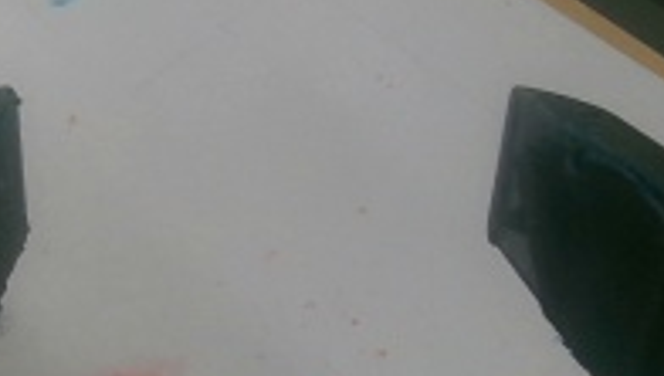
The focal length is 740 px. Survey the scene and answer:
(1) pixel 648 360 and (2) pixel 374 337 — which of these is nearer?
(1) pixel 648 360

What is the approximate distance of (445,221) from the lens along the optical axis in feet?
0.902

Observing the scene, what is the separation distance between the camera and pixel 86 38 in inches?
9.50

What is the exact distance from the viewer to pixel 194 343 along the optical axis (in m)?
0.189

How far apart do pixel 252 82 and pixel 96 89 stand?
0.063 metres

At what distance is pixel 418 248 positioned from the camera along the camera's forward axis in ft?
0.845

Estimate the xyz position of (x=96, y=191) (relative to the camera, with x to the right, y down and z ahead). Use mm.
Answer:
(-67, 1, 203)

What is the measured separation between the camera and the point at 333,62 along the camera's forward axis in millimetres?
308

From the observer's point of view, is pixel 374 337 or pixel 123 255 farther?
pixel 374 337

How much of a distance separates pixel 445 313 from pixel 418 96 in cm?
10.9

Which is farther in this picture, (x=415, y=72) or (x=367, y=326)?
(x=415, y=72)

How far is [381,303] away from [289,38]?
12.3cm

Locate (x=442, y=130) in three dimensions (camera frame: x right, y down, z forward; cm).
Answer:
(4.4, -2.4, 31.3)

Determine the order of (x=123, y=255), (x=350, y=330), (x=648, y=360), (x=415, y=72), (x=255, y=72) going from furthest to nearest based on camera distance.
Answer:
(x=415, y=72)
(x=255, y=72)
(x=350, y=330)
(x=123, y=255)
(x=648, y=360)

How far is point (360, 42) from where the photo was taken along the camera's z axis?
32.7 centimetres

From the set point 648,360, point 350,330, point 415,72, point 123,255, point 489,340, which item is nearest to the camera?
point 648,360

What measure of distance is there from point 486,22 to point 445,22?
1.32 inches

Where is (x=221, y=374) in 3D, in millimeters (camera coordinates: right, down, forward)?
(-28, 47, 188)

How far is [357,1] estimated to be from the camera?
351 millimetres

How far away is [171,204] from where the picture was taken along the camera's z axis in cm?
21.4

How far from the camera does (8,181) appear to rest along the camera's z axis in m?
0.085

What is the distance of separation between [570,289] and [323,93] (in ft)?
0.677
